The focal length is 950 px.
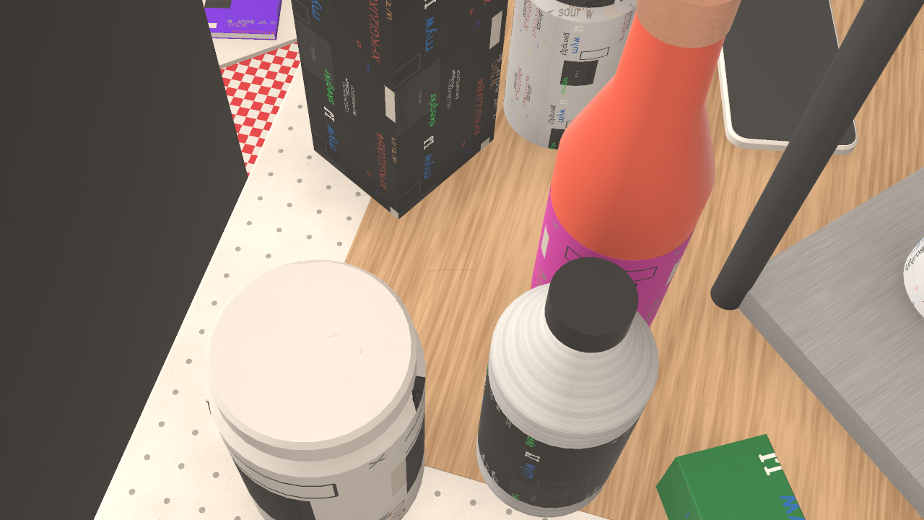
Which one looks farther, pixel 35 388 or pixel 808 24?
pixel 35 388

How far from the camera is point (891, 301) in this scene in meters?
0.472

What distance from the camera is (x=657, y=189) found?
33.3 centimetres

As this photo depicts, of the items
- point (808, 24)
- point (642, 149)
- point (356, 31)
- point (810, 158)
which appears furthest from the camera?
point (808, 24)

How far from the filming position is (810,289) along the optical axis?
474 mm

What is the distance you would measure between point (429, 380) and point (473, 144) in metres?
0.138

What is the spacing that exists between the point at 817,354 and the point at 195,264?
2.511ft

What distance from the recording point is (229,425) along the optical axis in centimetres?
32.2

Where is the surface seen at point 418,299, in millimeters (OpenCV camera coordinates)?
(-22, 20, 482)

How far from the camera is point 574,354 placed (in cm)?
32.4

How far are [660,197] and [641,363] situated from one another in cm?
6.0

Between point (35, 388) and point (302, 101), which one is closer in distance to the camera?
point (302, 101)

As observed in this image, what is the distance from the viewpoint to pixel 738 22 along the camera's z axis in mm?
582

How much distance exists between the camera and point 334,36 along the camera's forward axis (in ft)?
1.397

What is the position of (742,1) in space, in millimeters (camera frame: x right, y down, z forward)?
(175, -161, 591)

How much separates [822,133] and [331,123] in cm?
24.1

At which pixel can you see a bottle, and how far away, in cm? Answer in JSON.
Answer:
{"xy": [640, 152], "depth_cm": 32.5}

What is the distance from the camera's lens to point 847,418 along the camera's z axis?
1.471 feet
